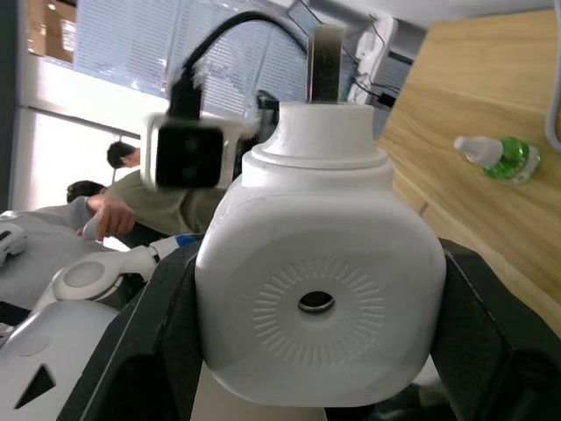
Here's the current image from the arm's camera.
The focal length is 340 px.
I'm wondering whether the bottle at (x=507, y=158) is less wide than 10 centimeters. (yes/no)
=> Yes.
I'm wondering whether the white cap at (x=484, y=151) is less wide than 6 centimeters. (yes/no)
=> Yes.
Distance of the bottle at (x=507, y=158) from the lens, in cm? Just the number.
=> 34.3
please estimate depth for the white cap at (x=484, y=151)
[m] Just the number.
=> 0.342
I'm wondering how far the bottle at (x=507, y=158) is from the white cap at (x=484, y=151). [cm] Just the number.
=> 2.5
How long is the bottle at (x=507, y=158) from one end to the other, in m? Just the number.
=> 0.085
